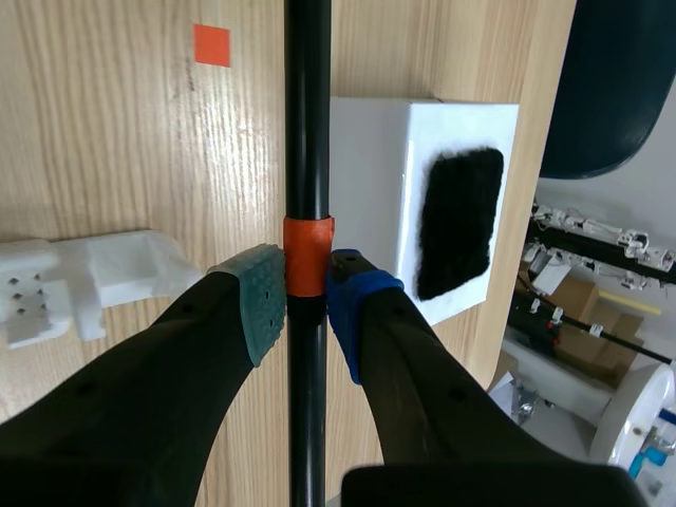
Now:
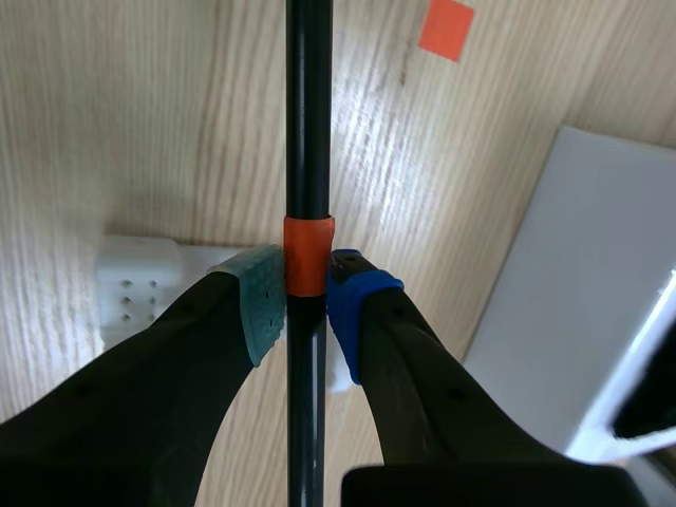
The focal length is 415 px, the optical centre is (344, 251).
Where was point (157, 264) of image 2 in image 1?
[35, 256]
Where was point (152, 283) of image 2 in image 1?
[36, 277]
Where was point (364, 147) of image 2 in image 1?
[179, 140]
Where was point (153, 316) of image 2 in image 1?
[45, 306]
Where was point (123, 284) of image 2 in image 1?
[10, 282]
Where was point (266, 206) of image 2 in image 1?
[115, 199]
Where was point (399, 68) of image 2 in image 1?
[186, 79]
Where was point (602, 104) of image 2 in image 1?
[353, 75]
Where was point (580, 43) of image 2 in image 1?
hidden
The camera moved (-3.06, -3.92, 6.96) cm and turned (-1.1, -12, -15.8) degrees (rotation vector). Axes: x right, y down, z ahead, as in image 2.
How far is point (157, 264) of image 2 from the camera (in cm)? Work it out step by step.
In image 1: (35, 256)
Lens distortion: small
Corrected for the turn = (35, 256) rotated by (1.1, 12, 15.8) degrees = (162, 184)
Parallax in y = 184 − 264 = -80 px
Pixels from centre = 184 − 251 = -67 px
Depth = (focal length × move down − pixels from centre × move ahead) ÷ parallax = (415 × (-3.92) − (-67) × 6.96) ÷ (-80) = (-1626.8 − (-466.32)) ÷ (-80) = -1160.48 ÷ (-80) = 14.5 cm
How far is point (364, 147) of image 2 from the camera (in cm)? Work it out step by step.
In image 1: (179, 140)
Lens distortion: small
Corrected for the turn = (179, 140) rotated by (1.1, 12, 15.8) degrees = (307, 110)
Parallax in x = 307 − 364 = -57 px
Pixels from centre = 307 − 344 = -37 px
Depth = (focal length × move right − pixels from centre × move ahead) ÷ parallax = (415 × (-3.06) − (-37) × 6.96) ÷ (-57) = (-1269.9 − (-257.52)) ÷ (-57) = -1012.38 ÷ (-57) = 17.8 cm
